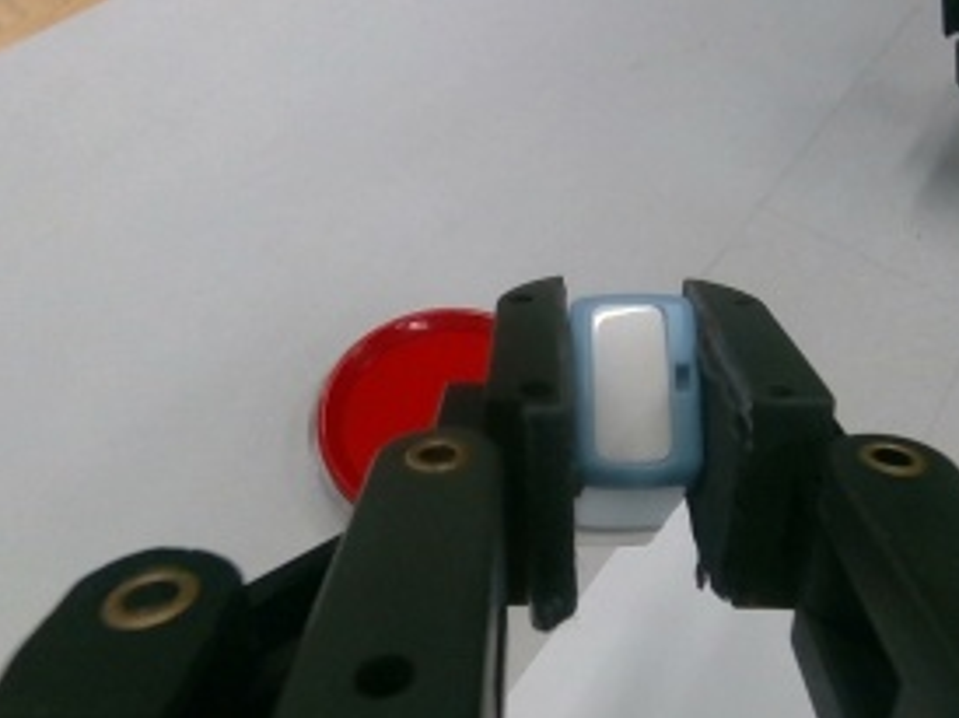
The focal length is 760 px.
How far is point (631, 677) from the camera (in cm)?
19.7
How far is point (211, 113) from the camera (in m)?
0.299
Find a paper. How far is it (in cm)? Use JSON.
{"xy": [600, 688], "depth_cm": 19.5}
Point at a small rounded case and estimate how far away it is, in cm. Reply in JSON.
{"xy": [628, 394], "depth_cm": 10.1}
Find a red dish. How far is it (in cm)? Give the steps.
Pixel: (400, 397)
Edge pixels: (321, 452), (478, 308)
Size in the image = √((478 − 321)² + (452 − 308)²) = 213 px
Physical size ≈ 6.5 cm
Depth = focal length × physical size / size in the image = 760 × 6.5 / 213 = 23.2 cm
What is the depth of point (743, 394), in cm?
8.6
